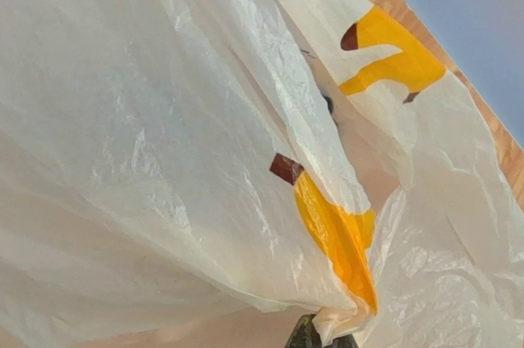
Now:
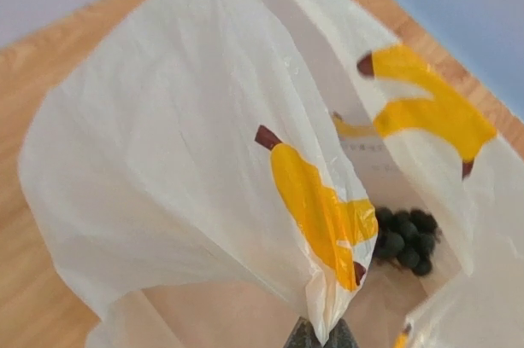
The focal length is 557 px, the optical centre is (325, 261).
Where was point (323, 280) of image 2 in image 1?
moved
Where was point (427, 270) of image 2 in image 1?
hidden
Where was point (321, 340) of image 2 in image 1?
on the gripper
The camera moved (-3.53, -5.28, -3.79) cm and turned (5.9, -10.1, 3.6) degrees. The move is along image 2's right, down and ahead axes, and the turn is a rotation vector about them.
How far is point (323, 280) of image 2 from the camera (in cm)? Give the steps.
Same point in image 1: it moved, so can't triangulate
Depth: about 13.8 cm
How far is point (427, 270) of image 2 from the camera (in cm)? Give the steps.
Same point in image 1: hidden, so can't triangulate
Depth: about 48.4 cm
